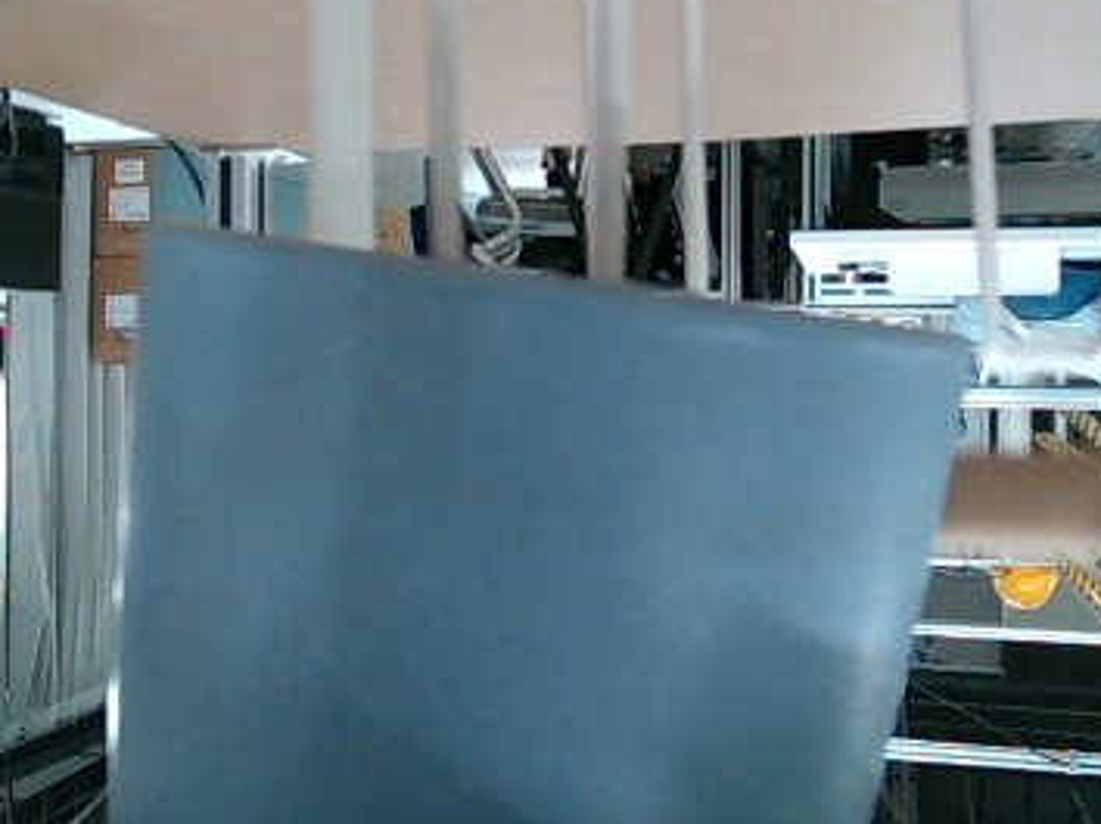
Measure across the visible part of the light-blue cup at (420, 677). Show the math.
True span ≈ 6.9 cm
Edge pixels: (118, 646), (891, 727)
Span in the image = sqrt((891 - 118)^2 + (727 - 646)^2) = 777 px
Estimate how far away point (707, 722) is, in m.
0.10
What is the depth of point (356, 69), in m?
0.16
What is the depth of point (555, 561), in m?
0.09
